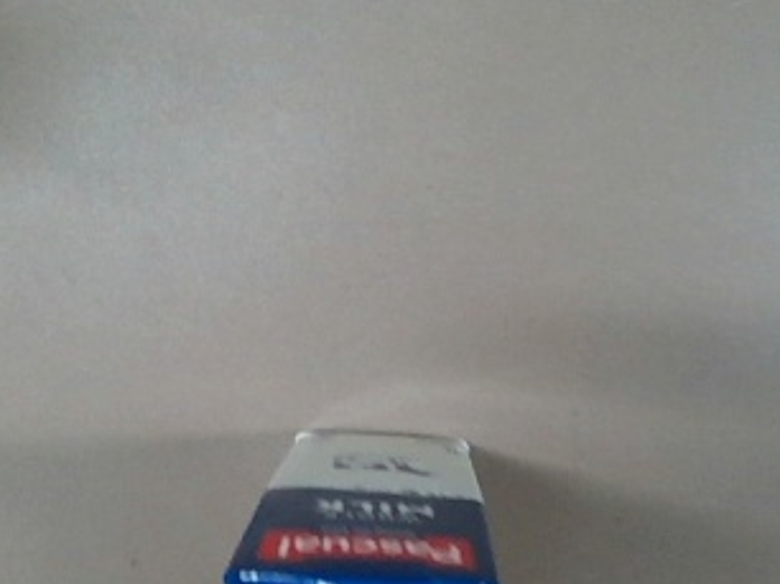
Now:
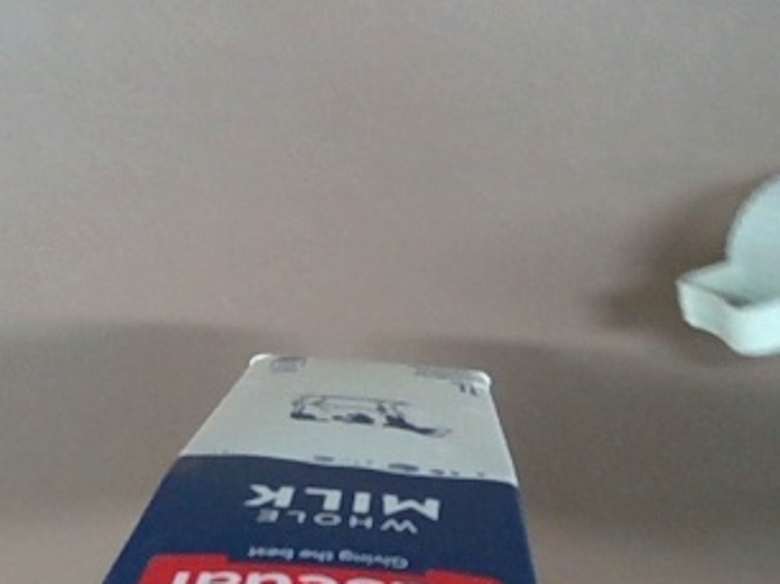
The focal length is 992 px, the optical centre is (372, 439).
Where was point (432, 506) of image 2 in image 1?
moved
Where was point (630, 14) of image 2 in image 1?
out of view
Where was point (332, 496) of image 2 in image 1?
moved
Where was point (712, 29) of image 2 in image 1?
out of view
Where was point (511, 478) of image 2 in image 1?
moved
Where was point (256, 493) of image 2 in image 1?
moved
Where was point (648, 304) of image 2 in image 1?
out of view
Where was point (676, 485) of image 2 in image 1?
out of view
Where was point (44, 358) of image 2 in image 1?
out of view
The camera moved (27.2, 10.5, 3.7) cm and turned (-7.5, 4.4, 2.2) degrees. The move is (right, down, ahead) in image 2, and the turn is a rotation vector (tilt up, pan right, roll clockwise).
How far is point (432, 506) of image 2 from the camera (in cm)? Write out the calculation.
Same point in image 1: it moved, so can't triangulate
Estimated depth ~ 17.5 cm
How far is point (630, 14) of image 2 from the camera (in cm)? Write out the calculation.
Same point in image 1: out of view, so can't triangulate
Estimated depth ~ 40.7 cm
